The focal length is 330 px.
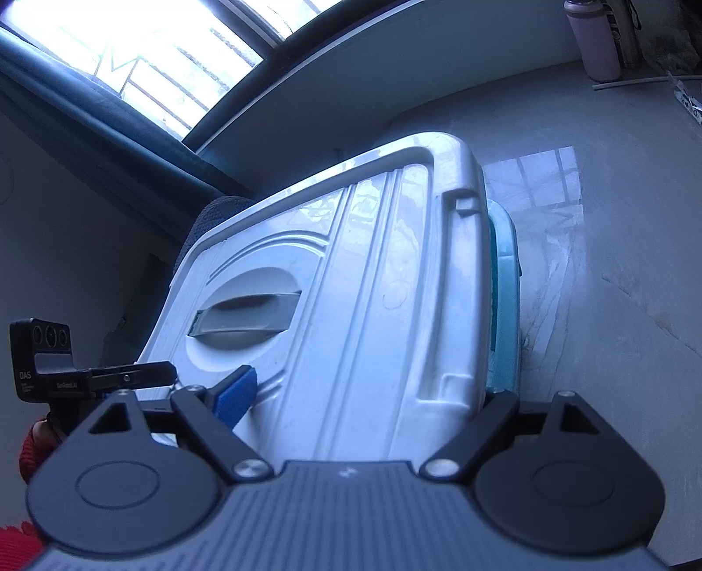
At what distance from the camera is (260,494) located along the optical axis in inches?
1.90

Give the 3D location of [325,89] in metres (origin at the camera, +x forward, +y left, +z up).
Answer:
(0.695, 0.060, 0.512)

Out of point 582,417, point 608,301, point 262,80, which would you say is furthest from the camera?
point 262,80

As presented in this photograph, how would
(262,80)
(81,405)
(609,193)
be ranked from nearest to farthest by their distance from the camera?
(81,405), (609,193), (262,80)

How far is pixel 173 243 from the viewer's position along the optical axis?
1132mm

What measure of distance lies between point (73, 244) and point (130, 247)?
0.995ft

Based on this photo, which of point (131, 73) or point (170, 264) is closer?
point (131, 73)

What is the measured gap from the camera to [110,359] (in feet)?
3.389

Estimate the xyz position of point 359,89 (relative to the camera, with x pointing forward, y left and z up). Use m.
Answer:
(0.676, -0.025, 0.495)

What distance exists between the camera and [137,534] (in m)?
0.033

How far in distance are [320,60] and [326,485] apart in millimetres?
818

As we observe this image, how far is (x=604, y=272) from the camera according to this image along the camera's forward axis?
282 millimetres

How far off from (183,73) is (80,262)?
941mm

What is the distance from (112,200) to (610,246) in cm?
137.8

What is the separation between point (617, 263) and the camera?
10.80 inches

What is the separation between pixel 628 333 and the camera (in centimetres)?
23.9

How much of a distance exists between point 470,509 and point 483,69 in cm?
77.3

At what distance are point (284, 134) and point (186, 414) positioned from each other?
93.1 cm

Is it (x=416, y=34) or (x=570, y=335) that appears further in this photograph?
(x=416, y=34)

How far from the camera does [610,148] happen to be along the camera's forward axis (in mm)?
325

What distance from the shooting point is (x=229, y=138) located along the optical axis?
887 millimetres

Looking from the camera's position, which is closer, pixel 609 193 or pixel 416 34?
pixel 609 193

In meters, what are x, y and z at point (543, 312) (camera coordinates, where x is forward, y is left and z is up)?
(0.314, -0.213, -0.018)
